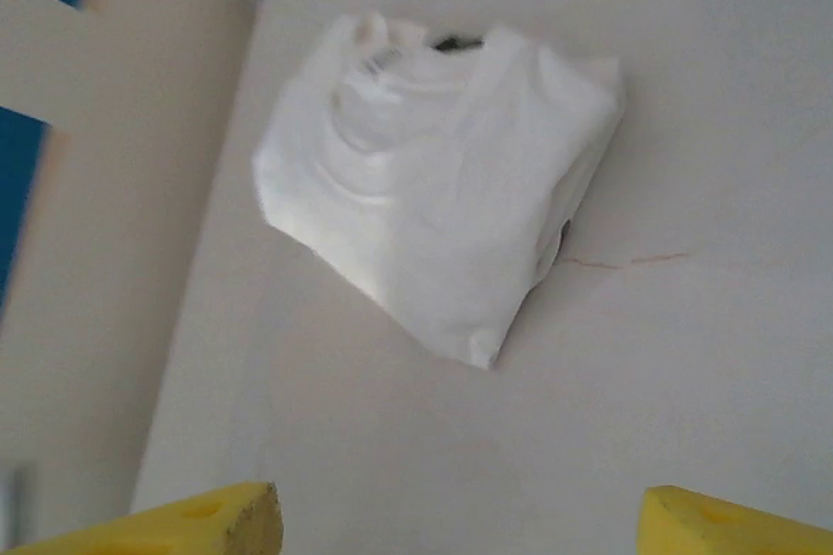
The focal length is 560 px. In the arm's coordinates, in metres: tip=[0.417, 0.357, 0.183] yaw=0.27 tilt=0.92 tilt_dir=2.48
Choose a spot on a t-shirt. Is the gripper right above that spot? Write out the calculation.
T-shirt: pixel (430, 169)
Going straight down, the gripper lands at: (718, 469)
Error right in the picture ≈ -0.109 m
Error up in the picture ≈ 0.144 m
Picture right, in the arm's axes = (cos(yaw), sin(yaw)) = (cos(0.27), sin(0.27)) = (0.964, 0.267)
Picture up, in the arm's axes = (-sin(yaw), cos(yaw)) = (-0.267, 0.964)
Move = error right * picture right + error up * picture up = -0.109 * (0.964, 0.267) + 0.144 * (-0.267, 0.964) = (-0.144, 0.110) m
New position = tip + move = (0.417, 0.357) + (-0.144, 0.110) = (0.273, 0.467) m
Distance to move = sqrt((-0.144)^2 + 0.110^2) = 0.181 m
Lined up (within 0.02 m)? 0.181 >= 0.02, so no
